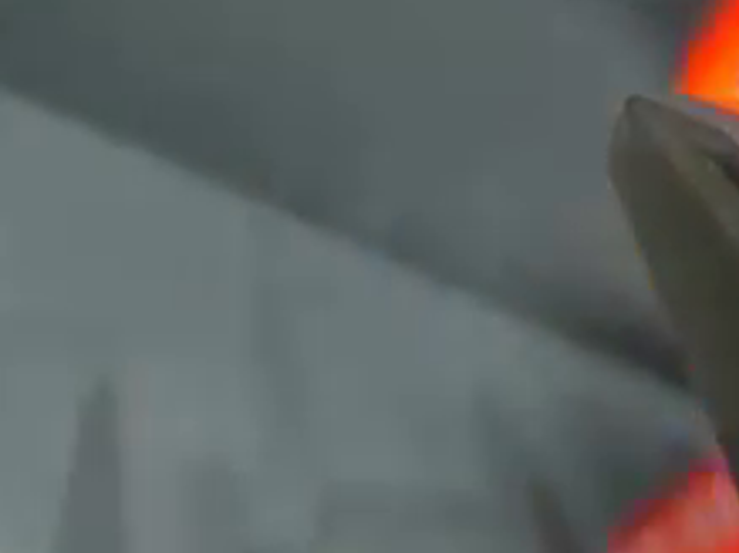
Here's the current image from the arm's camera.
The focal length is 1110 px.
Operator: Tell me how far into the scene the spot at pixel (369, 197) sits, measured from the camera. No need to be exact.
Robot: 13 inches
Operator: Tell me how far into the scene the spot at pixel (231, 126) sits, measured from the camera. No need to be exact.
Robot: 14 inches
Operator: Tell me how far into the scene the spot at pixel (582, 301) sits, measured from the camera. No need to be exact.
Robot: 13 inches
Operator: Tell me how far into the scene the spot at pixel (625, 399) sits, measured from the camera. No need to be exact.
Robot: 13 inches
Operator: Tell me how far into the scene the spot at pixel (244, 126) sits, measured from the camera. No need to be exact.
Robot: 14 inches
Operator: Tell me how far into the scene the spot at pixel (200, 112) sits, measured from the camera. No need to be exact.
Robot: 14 inches
